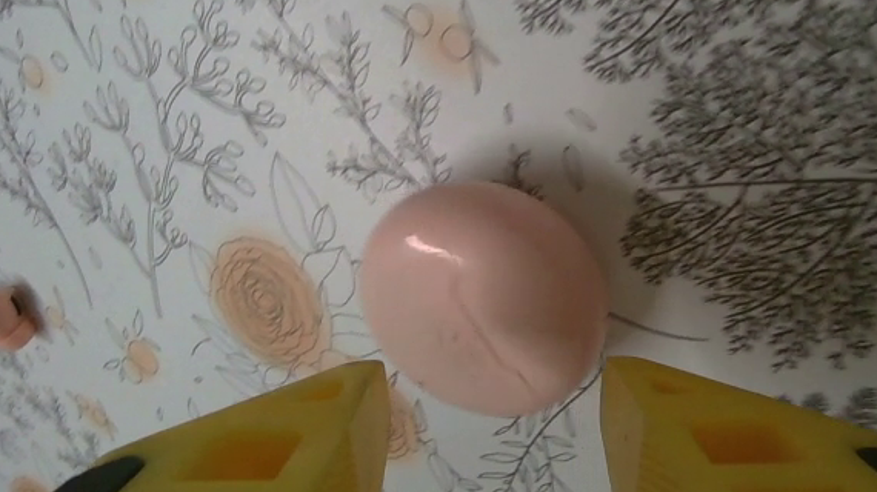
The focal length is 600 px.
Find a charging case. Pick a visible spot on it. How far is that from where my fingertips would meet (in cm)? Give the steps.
Where the fingertips would meet: at (495, 386), depth ≈ 9.3 cm
Charging case: at (483, 295), depth ≈ 10.0 cm
Forward = object depth − fingertip depth = 10.0 − 9.3 = 0.7 cm
Right of the fingertips ≈ -0.2 cm
Down from the fingertips ≈ -1.3 cm
Total distance = √(forward² + right² + down²) = √(0.7² + (-0.2)² + (-1.3)²) = 1.5 cm
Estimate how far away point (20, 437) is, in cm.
24.4
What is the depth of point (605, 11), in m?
0.105
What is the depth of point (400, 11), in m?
0.120
